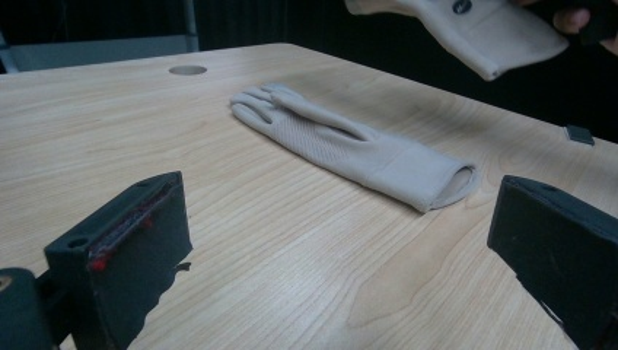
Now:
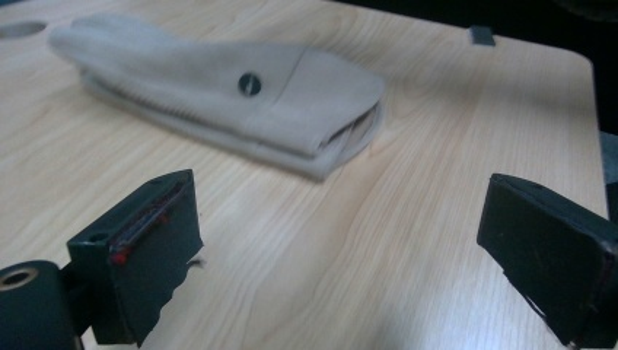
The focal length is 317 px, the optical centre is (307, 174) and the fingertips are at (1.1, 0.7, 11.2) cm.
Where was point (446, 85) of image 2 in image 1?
[542, 168]
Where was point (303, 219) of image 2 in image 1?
[404, 242]
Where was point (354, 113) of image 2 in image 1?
[452, 167]
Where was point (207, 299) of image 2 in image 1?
[319, 280]
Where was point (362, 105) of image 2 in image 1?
[459, 162]
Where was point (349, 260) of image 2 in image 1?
[444, 282]
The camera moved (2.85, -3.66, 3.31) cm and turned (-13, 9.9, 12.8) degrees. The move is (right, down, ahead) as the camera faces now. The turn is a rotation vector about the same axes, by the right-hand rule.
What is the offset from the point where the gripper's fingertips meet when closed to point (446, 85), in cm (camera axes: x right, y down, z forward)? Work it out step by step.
In image 1: (542, 168)
Lens distortion: small
Without the rotation = (542, 168) rotated by (13, -9.9, -12.8) degrees = (460, 55)
Disparity in y = 55 - 85 = -30 px
Pixels from centre = 55 - 174 = -119 px
Depth = (focal length * move down - pixels from centre * move ahead) / disparity = (317 * (-3.66) - (-119) * 3.31) / (-30) = (-1160.22 - (-393.89)) / (-30) = -766.33 / (-30) = 25.5 cm
Right of the camera = (x - centre x) * depth / focal length = (446 - 307) * 25.5 / 317 = 11.2 cm
Down from the camera = (y - centre y) * depth / focal length = (85 - 174) * 25.5 / 317 = -7.2 cm
From the fingertips = (right, down, depth) - fingertips = (11.2, -7.2, 25.5) - (1.1, 0.7, 11.2) = (10.1, -7.9, 14.3) cm
If I closed now, would that point be between the fingertips? no
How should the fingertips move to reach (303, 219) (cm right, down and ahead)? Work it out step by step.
In image 1: (404, 242)
Lens distortion: small
Without the rotation = (404, 242) rotated by (13, -9.9, -12.8) degrees = (350, 152)
Disparity in y = 152 - 219 = -67 px
Pixels from centre = 152 - 174 = -22 px
Depth = (focal length * move down - pixels from centre * move ahead) / disparity = (317 * (-3.66) - (-22) * 3.31) / (-67) = (-1160.22 - (-72.82)) / (-67) = -1087.4 / (-67) = 16.2 cm
Right of the camera = (x - centre x) * depth / focal length = (303 - 307) * 16.2 / 317 = -0.2 cm
Down from the camera = (y - centre y) * depth / focal length = (219 - 174) * 16.2 / 317 = 2.3 cm
From the fingertips = (right, down, depth) - fingertips = (-0.2, 2.3, 16.2) - (1.1, 0.7, 11.2) = (-1.3, 1.6, 5.0) cm
If I closed now, would that point be between the fingertips? no
